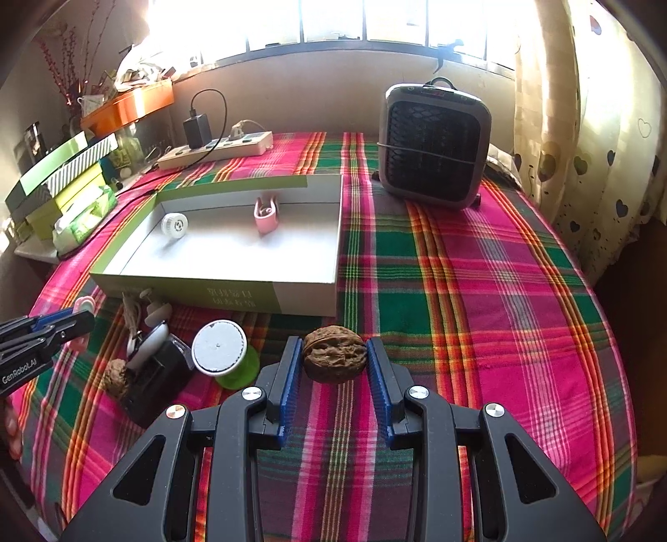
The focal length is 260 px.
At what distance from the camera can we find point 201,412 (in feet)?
0.230

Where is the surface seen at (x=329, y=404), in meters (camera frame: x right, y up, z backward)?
(-0.001, -0.071, -0.135)

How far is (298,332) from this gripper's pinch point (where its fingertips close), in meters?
0.045

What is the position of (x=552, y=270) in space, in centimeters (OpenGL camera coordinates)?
(23.3, 1.0, -19.7)

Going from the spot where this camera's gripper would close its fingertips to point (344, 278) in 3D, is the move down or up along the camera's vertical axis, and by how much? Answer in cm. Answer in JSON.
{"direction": "up", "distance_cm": 3.7}

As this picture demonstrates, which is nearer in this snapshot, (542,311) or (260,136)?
(542,311)

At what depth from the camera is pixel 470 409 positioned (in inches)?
2.75

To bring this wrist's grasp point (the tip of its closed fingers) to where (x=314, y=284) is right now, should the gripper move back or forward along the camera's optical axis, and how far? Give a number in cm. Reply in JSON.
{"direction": "forward", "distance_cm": 2.0}

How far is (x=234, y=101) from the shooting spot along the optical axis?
1.616 feet

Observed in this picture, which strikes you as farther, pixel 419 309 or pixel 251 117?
pixel 251 117

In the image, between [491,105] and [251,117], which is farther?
[251,117]

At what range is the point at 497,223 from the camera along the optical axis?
250 mm

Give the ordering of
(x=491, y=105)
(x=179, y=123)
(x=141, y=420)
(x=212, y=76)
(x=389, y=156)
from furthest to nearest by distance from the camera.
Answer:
(x=179, y=123), (x=212, y=76), (x=491, y=105), (x=389, y=156), (x=141, y=420)

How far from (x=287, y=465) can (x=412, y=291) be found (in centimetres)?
14.6

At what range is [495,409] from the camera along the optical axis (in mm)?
63

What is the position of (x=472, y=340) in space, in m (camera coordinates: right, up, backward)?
(0.098, -0.042, -0.156)

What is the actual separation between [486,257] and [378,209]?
12.2 cm

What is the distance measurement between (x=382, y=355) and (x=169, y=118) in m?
0.771

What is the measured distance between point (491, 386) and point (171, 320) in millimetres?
236

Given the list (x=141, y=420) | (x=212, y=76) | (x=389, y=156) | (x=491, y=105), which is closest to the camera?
(x=141, y=420)

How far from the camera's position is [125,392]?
0.114 metres

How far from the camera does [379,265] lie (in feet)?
0.677

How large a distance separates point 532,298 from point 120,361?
330mm

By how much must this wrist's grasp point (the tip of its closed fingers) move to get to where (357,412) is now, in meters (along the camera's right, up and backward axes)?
(0.014, -0.038, -0.002)

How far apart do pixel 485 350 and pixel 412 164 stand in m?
0.191

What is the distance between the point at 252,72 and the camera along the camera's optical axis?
0.441 m

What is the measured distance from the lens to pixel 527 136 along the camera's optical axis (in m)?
0.323
